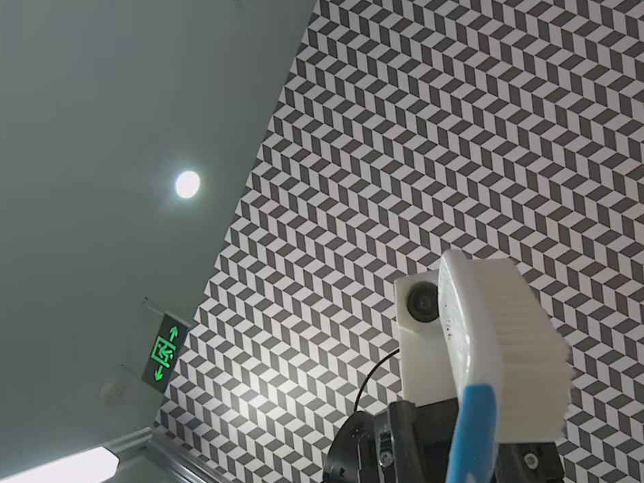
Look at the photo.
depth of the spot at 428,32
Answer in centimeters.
I'd estimate 72.3 cm.

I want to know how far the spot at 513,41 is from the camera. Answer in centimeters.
Its depth is about 66.0 cm.

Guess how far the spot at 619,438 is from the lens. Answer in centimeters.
54.7 cm or so.

